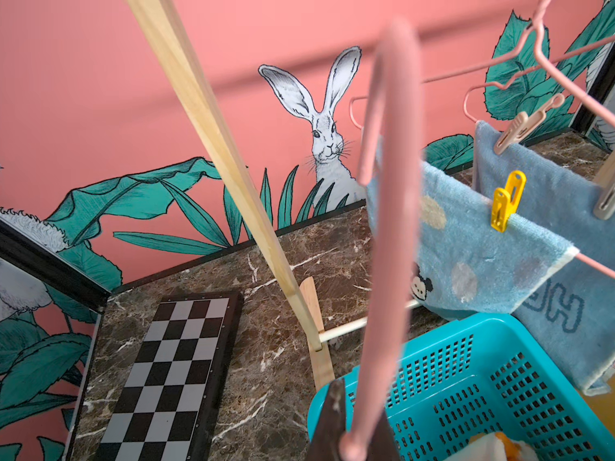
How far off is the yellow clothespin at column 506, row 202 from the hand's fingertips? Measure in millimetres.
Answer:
188
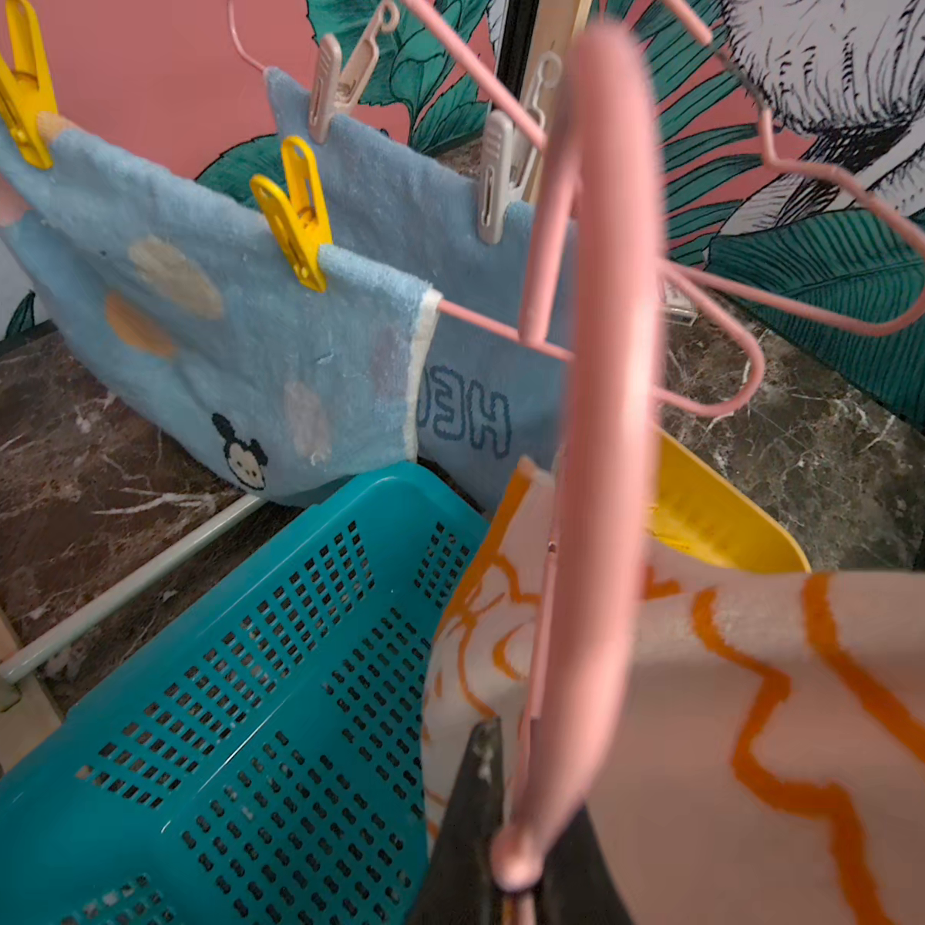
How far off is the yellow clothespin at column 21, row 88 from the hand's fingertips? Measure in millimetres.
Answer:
284
